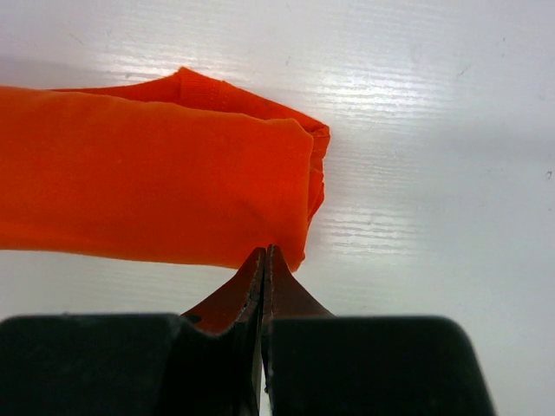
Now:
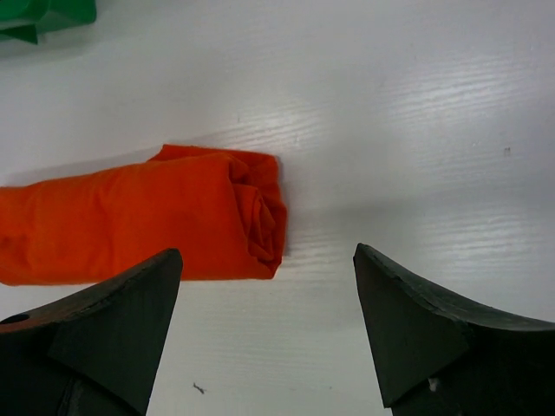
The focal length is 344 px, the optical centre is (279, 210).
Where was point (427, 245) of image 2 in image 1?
[449, 250]
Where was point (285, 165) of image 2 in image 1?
[331, 136]
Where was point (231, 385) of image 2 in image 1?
hidden
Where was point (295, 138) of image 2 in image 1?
[350, 105]
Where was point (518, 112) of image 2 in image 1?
out of view
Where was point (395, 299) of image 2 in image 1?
on the gripper
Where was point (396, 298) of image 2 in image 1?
on the gripper
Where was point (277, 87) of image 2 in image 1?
[347, 38]
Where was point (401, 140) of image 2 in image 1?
[460, 138]
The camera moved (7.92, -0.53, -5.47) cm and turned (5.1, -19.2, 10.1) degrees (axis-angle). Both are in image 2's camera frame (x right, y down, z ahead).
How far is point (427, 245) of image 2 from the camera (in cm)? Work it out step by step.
Same point in image 1: (449, 250)
Lens distortion: small
Without the rotation = (449, 250) rotated by (-5.1, 19.2, -10.1) degrees = (642, 246)
Parallax in x = 642 - 427 = 215 px
Pixels from centre = 642 - 279 = 363 px
Depth = (focal length × move right - pixels from centre × move ahead) / parallax = (344 × 7.92 - 363 × (-5.47)) / 215 = (2724.48 - (-1985.61)) / 215 = 4710.09 / 215 = 21.9 cm
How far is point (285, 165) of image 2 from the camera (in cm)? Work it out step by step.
Same point in image 1: (331, 136)
Lens distortion: small
Without the rotation = (331, 136) rotated by (-5.1, 19.2, -10.1) degrees = (444, 142)
Parallax in x = 444 - 285 = 159 px
Pixels from centre = 444 - 279 = 165 px
Depth = (focal length × move right - pixels from centre × move ahead) / parallax = (344 × 7.92 - 165 × (-5.47)) / 159 = (2724.48 - (-902.55)) / 159 = 3627.03 / 159 = 22.8 cm
